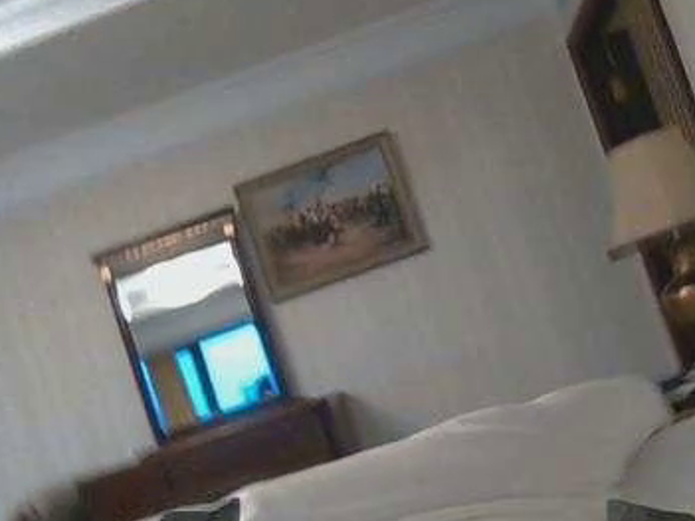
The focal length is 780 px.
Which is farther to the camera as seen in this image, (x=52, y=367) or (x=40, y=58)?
(x=52, y=367)

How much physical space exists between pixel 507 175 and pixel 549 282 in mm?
545

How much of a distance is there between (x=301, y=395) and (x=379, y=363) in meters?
0.402

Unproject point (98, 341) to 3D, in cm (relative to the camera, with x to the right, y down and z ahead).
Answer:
(-122.1, 40.5, 385.9)

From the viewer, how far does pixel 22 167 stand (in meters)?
4.004

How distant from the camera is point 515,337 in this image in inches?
142.08

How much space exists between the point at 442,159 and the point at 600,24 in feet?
2.982

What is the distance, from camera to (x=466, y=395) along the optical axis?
11.838 ft

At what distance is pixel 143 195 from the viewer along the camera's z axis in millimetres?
3917

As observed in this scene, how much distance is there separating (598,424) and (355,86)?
2.871 m

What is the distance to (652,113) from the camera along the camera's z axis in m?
3.400

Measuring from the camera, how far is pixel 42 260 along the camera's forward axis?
3.944m

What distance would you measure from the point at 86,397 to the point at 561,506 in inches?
129.33

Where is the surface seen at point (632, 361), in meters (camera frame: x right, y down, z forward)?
(1.333, 0.470, 3.522)

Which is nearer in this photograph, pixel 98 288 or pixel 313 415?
pixel 313 415

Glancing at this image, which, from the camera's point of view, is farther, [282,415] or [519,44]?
[519,44]

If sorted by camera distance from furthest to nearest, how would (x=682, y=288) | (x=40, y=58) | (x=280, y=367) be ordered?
(x=280, y=367) → (x=40, y=58) → (x=682, y=288)

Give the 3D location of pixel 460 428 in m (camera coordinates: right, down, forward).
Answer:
(0.149, 0.221, 0.999)

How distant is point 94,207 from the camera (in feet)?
12.935

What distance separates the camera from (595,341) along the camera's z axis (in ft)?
11.671

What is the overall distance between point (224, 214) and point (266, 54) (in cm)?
77.9

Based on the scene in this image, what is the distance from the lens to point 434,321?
3667mm

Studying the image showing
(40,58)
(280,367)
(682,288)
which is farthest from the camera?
(280,367)
